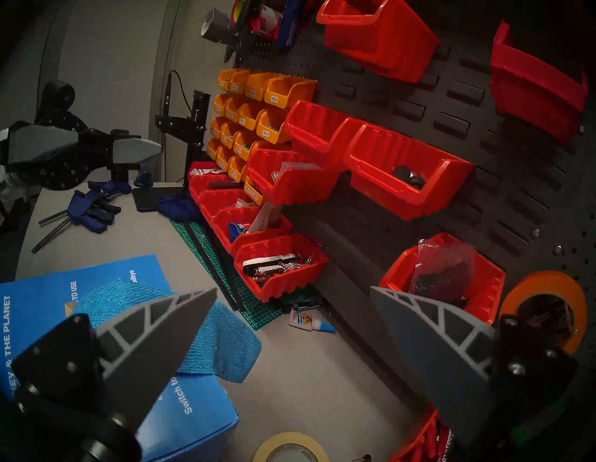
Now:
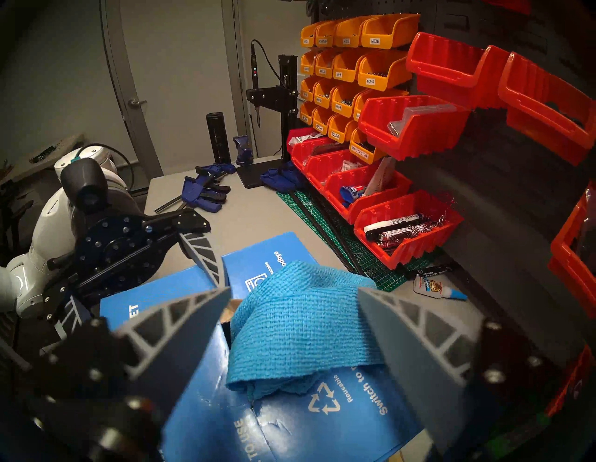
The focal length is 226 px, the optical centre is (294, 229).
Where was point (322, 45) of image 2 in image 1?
[234, 90]
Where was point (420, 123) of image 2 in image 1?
[292, 177]
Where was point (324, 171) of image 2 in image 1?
[217, 206]
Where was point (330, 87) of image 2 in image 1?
[235, 130]
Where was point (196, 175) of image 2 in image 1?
[87, 190]
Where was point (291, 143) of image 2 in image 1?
[191, 173]
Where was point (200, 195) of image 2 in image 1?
[86, 212]
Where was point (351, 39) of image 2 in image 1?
[257, 92]
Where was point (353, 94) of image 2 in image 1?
[252, 141]
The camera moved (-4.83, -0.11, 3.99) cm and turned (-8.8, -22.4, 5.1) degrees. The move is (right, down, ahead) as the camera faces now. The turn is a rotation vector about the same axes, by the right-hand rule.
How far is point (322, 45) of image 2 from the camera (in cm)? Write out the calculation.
Match in image 1: (234, 90)
Lens distortion: too large to triangulate
Depth by eye ≈ 52.5 cm
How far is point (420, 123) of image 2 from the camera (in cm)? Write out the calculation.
Match in image 1: (292, 177)
Lens distortion: too large to triangulate
Depth by eye ≈ 29.4 cm
